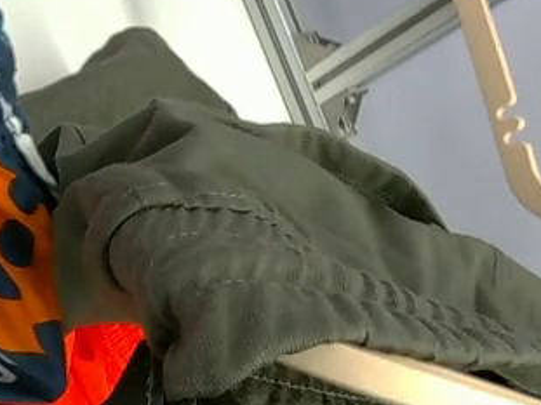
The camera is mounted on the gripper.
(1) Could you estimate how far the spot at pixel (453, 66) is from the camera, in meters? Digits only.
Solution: 0.670
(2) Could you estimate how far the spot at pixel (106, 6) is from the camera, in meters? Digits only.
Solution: 0.633
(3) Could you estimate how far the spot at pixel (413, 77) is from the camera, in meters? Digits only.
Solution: 0.693
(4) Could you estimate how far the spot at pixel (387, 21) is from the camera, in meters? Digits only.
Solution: 0.646
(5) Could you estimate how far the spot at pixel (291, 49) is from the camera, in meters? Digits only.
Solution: 0.725
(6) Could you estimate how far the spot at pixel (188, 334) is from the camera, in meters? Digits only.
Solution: 0.108
